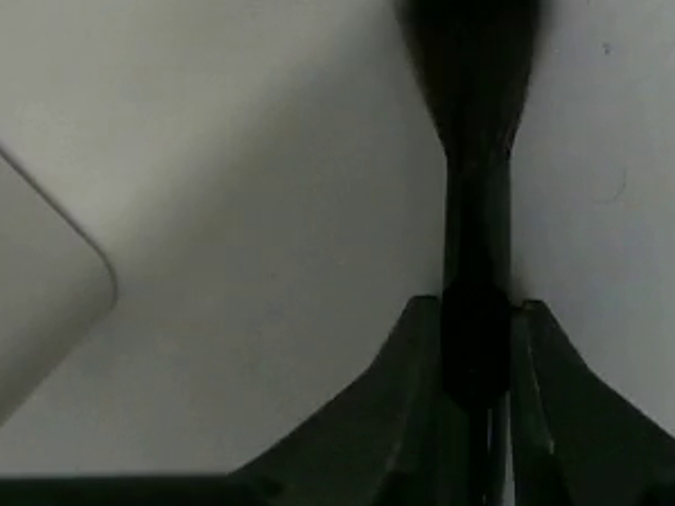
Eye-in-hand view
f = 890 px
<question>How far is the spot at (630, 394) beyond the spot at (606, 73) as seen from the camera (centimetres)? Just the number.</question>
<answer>2.0</answer>
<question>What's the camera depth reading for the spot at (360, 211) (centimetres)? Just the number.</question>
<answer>14.7</answer>
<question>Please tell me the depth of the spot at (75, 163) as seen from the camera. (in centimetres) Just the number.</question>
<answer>15.5</answer>
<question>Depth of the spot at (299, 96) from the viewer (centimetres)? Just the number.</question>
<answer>14.2</answer>
